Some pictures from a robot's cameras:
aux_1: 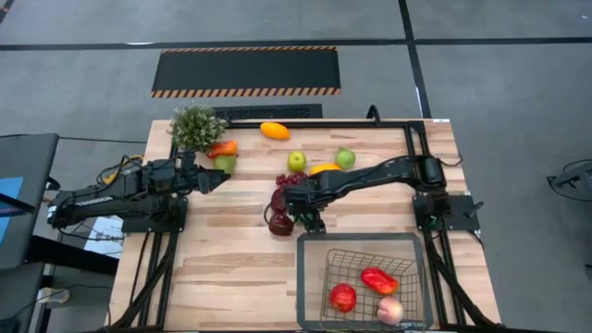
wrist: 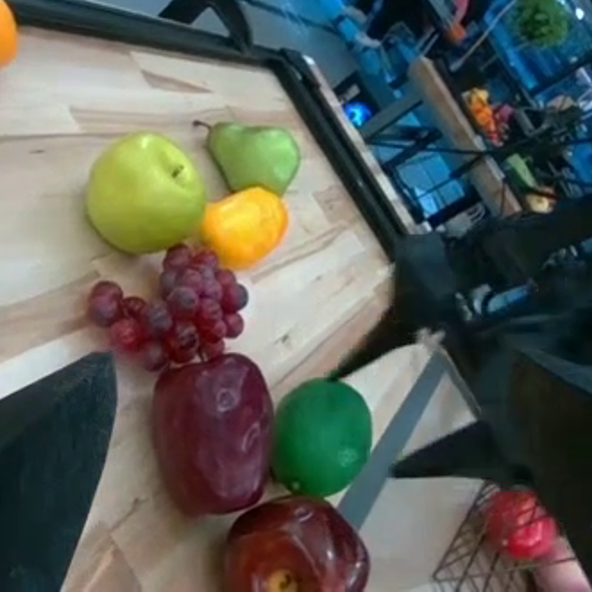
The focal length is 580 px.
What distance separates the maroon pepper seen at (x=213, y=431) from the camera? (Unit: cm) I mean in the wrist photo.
29.8
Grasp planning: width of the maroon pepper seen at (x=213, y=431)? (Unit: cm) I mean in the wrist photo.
6.5
